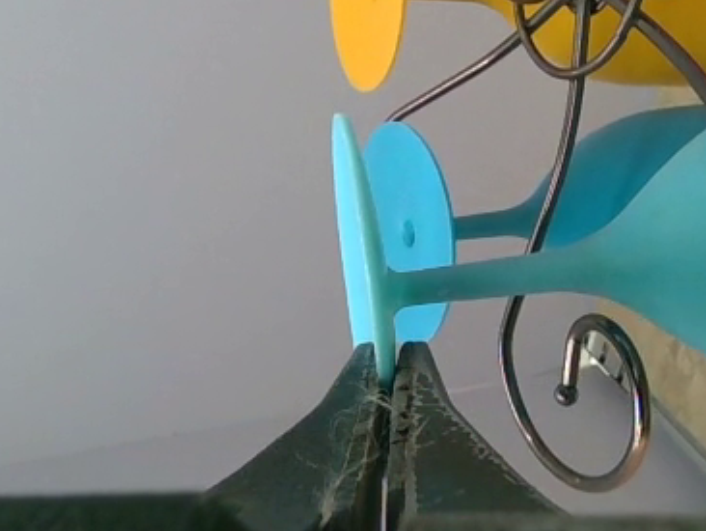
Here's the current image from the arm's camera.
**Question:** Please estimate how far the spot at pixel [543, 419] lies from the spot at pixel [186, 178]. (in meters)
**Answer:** 0.392

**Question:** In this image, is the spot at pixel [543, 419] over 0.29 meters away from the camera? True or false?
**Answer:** True.

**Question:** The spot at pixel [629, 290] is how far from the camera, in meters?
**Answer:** 0.148

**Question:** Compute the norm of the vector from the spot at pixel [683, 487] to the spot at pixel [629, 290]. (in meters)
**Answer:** 0.547

